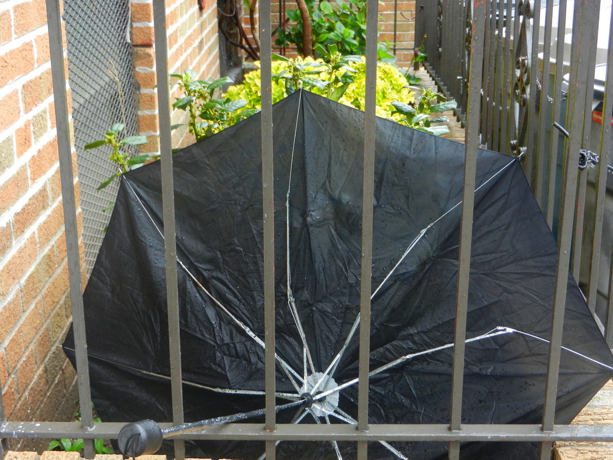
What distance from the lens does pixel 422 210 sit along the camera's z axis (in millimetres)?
1658

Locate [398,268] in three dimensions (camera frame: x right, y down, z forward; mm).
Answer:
(222, 93, 1619)

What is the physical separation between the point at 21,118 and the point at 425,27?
4836 mm

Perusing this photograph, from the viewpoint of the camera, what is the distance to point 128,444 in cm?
110

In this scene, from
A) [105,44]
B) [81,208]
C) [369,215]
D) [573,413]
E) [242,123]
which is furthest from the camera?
[105,44]

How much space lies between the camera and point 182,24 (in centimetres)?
406

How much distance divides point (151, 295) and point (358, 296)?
0.50 metres

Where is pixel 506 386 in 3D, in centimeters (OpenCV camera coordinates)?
(43, 34, 145)

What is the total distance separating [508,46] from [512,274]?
1537 mm

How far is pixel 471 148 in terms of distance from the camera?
1139 millimetres

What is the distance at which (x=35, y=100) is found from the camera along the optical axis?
6.32 feet

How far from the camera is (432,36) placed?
5473 millimetres

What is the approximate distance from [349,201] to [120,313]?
62 cm

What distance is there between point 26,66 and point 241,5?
4566 mm

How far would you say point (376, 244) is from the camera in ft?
5.42

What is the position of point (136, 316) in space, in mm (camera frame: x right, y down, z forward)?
(-409, 207, 1616)

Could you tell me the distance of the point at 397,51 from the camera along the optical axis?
24.3 feet

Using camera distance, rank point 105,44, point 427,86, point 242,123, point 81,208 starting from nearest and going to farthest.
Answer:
point 242,123 < point 81,208 < point 105,44 < point 427,86

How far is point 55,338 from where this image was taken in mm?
2055

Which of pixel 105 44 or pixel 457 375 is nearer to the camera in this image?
pixel 457 375

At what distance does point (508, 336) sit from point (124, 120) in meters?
2.33

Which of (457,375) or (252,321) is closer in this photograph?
(457,375)

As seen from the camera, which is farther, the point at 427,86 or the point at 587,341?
the point at 427,86
